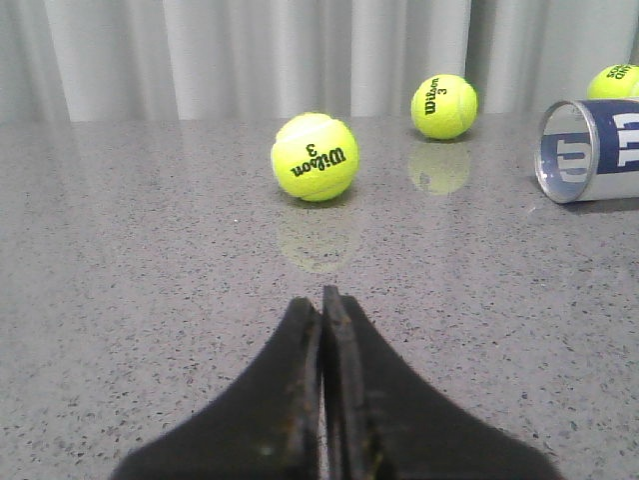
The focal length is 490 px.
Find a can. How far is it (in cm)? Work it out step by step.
Location: (600, 162)
Edges: (587, 100), (587, 200)
Size in the image = 200 − 100 = 100 px
Actual size ≈ 6.5 cm
Distance = focal length × actual size / size in the image = 490 × 6.5 / 100 = 31.9 cm
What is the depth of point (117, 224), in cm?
35.6
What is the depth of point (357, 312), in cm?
10.2
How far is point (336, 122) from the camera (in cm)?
35.9
